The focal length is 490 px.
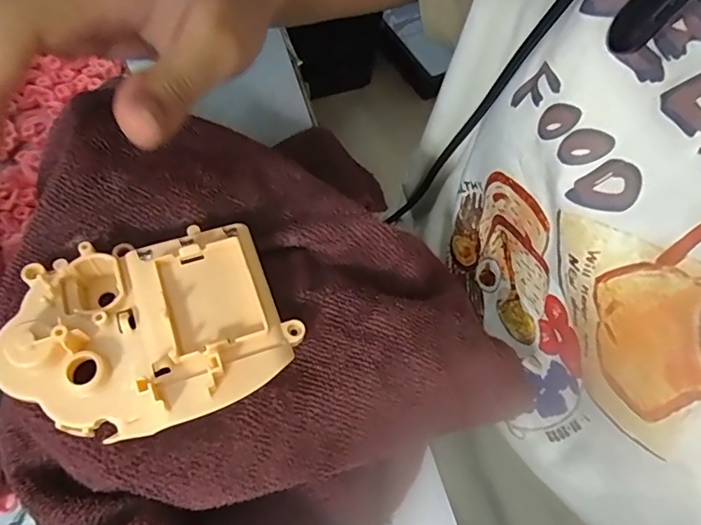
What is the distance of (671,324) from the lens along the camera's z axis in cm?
18.3

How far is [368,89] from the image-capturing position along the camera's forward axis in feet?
4.681

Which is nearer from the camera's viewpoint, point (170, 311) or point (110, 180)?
point (170, 311)

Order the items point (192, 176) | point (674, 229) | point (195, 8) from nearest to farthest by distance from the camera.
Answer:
point (195, 8), point (674, 229), point (192, 176)

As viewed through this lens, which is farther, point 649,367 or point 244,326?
point 649,367

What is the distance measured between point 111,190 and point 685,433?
0.233m

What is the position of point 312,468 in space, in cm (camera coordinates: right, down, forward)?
(-1.4, 7.4, 17.7)

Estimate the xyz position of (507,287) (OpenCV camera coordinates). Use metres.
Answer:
(0.085, 0.014, 0.279)

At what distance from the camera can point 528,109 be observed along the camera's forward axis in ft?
0.752

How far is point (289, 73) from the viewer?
30.0 cm

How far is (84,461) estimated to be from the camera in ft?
0.521

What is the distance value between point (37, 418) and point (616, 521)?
0.269m

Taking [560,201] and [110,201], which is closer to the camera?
[110,201]

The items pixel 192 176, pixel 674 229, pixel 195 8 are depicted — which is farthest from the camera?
pixel 192 176

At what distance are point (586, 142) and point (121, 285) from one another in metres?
0.187

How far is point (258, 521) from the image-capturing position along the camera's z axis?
0.564ft

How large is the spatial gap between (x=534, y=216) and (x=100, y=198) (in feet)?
0.618

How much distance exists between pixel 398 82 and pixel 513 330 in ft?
4.259

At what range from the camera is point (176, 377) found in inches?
6.27

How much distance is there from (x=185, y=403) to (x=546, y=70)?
195 mm

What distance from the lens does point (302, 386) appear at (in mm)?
182

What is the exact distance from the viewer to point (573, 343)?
0.237m

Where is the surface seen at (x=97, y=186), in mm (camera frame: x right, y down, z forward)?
(-102, -31, 191)
